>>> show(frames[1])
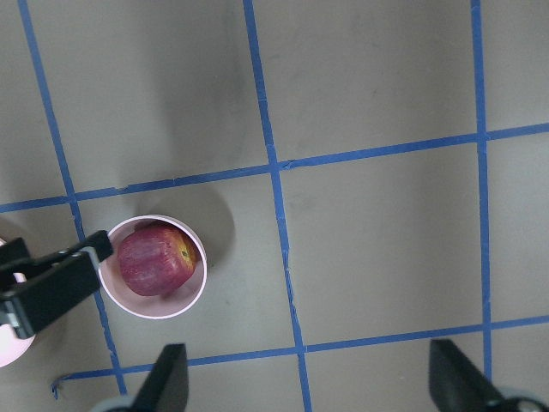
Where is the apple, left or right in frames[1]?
left
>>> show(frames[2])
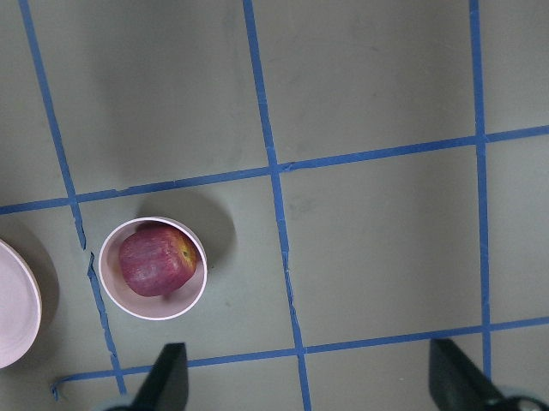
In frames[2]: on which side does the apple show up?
left
